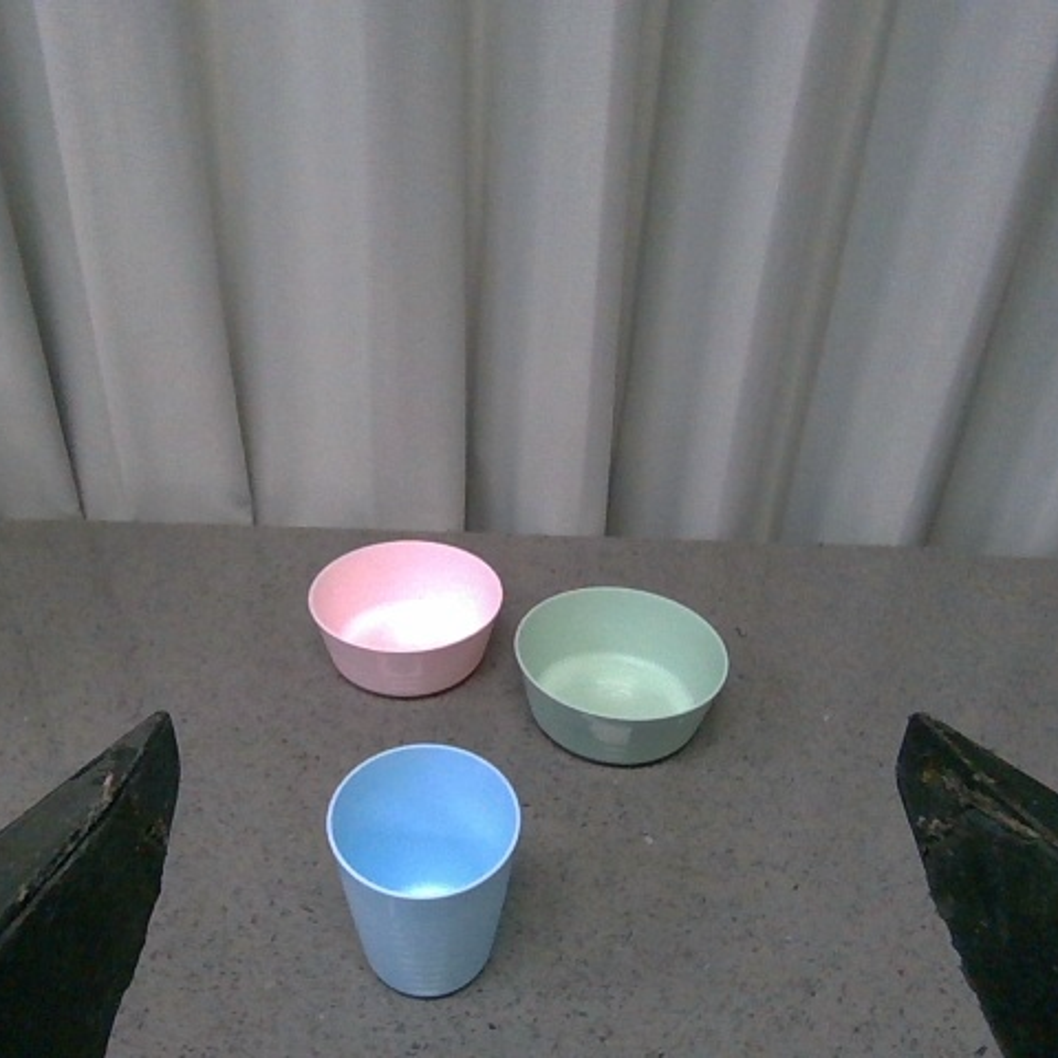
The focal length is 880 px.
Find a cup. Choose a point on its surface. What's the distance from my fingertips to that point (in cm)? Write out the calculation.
Where the fingertips would meet: at (517, 736), depth ≈ 10.0 cm
Cup: at (426, 816), depth ≈ 39.9 cm
Ahead = object depth - fingertip depth = 39.9 - 10.0 = 29.9 cm
Right of the fingertips ≈ -1.8 cm
Down from the fingertips ≈ 10.4 cm
Distance = sqrt(ahead^2 + right^2 + down^2) = sqrt(29.9^2 + (-1.8)^2 + 10.4^2) = 31.7 cm
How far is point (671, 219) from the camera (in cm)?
60.7
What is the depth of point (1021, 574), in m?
0.655
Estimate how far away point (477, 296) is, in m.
0.628
